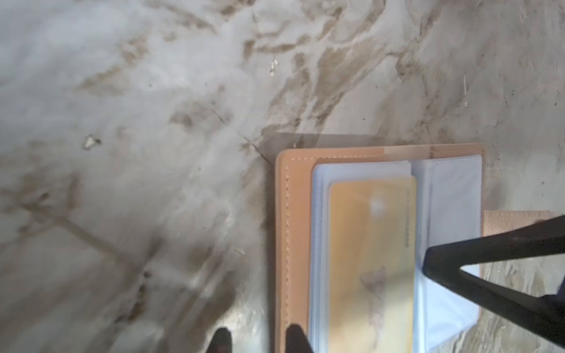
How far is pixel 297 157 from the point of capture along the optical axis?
0.375 ft

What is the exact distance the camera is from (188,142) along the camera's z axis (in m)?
0.094

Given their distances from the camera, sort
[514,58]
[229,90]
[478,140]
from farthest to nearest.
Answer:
[514,58], [478,140], [229,90]

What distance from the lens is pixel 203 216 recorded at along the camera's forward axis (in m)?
0.099

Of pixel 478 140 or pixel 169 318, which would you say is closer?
pixel 169 318

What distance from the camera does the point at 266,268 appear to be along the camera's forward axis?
0.379ft

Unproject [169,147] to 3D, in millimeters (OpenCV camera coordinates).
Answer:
(-34, -8, 91)

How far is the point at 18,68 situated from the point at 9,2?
14 millimetres

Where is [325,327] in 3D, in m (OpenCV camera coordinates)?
(0.016, 0.054, 0.123)

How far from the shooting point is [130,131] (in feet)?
0.275

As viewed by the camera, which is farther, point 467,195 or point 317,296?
point 467,195

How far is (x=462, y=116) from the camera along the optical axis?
0.658 feet

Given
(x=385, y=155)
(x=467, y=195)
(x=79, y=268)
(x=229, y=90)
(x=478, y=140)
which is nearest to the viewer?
(x=79, y=268)

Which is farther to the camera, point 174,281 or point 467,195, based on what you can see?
point 467,195

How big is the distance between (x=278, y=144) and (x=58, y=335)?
0.272 ft

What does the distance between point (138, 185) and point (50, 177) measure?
0.069ft

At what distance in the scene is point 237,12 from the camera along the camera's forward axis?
0.336 ft

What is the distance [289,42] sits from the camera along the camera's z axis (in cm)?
11.6

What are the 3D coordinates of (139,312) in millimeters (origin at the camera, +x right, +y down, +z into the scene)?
(-42, 37, 88)

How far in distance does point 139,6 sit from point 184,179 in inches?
1.87

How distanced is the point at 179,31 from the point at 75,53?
0.095 ft

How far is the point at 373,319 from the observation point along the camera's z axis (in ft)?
0.460

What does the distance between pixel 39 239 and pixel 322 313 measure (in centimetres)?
9.5
